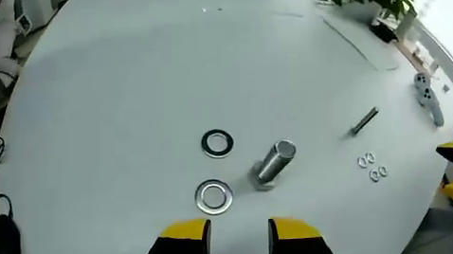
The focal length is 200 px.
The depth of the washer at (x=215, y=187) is 7.9 inches.
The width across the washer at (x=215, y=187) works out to 1.5 inches.
